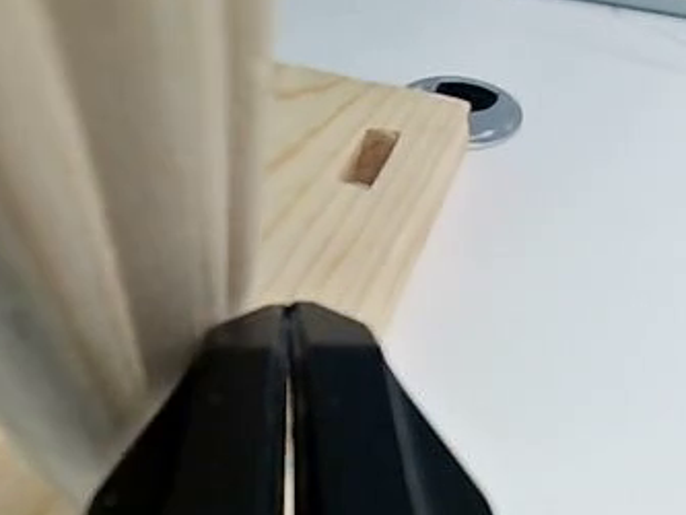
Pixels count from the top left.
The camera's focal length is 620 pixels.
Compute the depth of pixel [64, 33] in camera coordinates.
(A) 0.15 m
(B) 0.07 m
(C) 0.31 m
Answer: B
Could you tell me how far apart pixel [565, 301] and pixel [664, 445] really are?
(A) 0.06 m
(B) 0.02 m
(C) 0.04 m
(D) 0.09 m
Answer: A
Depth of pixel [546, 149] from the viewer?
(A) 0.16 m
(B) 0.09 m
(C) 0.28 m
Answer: C
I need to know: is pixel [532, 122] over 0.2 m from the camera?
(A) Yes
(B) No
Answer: A
